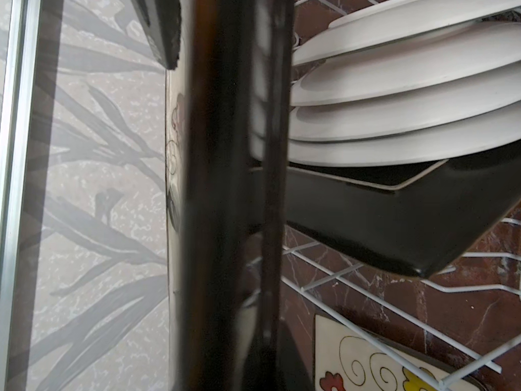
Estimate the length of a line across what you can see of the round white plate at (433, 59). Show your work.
Real span ≈ 2.9 cm
Edge pixels: (416, 37), (428, 85)
Span in pixels = √((428 - 416)² + (85 - 37)²) = 49 px
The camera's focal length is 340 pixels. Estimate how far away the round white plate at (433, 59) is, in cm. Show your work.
Depth = focal length · real span / span in pixels = 340 · 2.9 / 49 = 20.1 cm
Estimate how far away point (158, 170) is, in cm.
53.8
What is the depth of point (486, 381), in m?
0.296
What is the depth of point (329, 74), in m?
0.236
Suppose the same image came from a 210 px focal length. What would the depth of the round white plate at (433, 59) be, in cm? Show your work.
Depth = focal length · real span / span in pixels = 210 · 2.9 / 49 = 12.4 cm
